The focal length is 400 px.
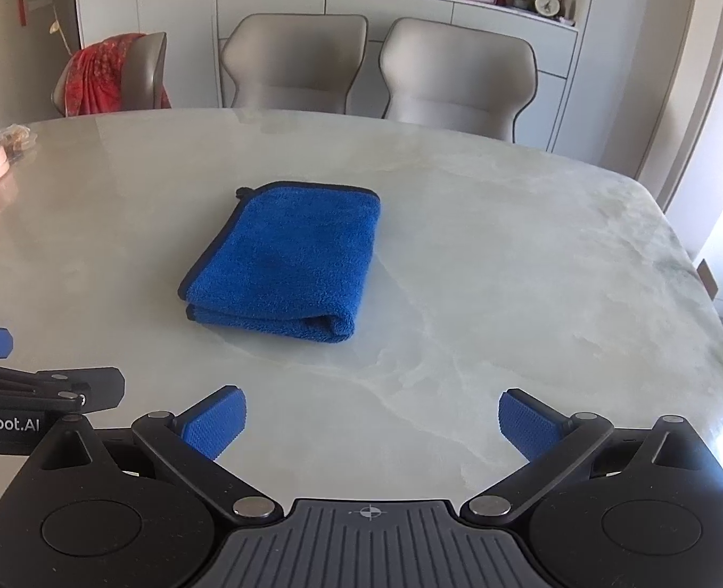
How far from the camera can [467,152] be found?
1.860ft

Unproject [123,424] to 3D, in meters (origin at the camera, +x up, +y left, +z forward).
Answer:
(-0.095, 0.176, 0.245)

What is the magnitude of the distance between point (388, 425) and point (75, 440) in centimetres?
21.7

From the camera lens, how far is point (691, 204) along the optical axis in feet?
3.25

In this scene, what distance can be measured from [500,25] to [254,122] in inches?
37.17

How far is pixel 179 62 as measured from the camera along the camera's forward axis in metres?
1.28

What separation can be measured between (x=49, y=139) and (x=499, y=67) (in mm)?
1183

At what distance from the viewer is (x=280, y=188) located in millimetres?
416

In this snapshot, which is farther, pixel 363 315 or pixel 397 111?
pixel 397 111

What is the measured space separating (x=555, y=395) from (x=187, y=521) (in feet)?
0.97

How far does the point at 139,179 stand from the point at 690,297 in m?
0.75

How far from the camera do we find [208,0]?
1.10 m

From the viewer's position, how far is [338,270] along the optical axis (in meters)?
0.32

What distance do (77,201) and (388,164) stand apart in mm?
447

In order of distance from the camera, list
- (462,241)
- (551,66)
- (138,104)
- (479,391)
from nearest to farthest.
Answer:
1. (479,391)
2. (462,241)
3. (138,104)
4. (551,66)

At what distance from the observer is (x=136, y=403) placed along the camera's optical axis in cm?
25.9

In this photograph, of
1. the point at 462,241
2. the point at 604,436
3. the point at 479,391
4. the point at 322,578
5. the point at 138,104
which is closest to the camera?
the point at 322,578

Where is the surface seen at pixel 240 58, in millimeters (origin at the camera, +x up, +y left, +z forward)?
(734, 383, 1049)

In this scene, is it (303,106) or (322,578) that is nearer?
(322,578)

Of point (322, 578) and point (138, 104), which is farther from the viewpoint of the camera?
point (138, 104)

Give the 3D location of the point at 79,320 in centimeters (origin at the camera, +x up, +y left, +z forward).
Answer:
(-2.4, 26.8, 30.8)

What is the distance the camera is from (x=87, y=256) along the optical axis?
36.9 centimetres

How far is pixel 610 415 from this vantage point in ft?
0.88
